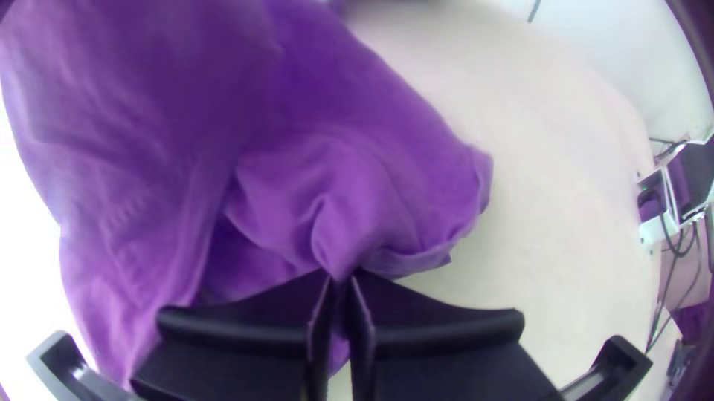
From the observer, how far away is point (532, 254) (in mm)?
151

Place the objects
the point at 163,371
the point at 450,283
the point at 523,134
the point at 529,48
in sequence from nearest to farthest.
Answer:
1. the point at 163,371
2. the point at 450,283
3. the point at 523,134
4. the point at 529,48

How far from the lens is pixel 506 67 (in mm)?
213

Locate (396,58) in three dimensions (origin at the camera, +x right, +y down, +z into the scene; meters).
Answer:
(0.057, -0.147, 0.220)

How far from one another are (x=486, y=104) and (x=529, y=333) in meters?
0.20

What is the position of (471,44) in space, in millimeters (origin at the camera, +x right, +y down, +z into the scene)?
(155, -188, 227)

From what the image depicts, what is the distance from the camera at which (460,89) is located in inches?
7.99

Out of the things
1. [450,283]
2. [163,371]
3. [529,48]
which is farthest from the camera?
[529,48]

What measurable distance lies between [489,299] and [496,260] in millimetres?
28

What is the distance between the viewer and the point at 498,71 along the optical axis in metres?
0.21

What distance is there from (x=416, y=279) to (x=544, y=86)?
0.892 feet

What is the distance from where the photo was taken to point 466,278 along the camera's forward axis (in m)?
0.15

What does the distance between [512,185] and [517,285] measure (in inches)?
3.08

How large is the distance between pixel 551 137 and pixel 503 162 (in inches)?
3.27

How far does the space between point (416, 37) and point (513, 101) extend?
0.13m

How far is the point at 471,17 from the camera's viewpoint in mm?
250

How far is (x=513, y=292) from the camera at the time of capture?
0.14 m

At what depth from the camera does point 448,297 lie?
0.15 meters

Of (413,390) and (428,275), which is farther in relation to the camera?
(428,275)

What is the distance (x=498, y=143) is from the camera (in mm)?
182

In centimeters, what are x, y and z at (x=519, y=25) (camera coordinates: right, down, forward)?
(28.2, -28.2, 24.8)

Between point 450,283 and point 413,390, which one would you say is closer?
point 413,390

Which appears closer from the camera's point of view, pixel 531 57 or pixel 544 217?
pixel 544 217
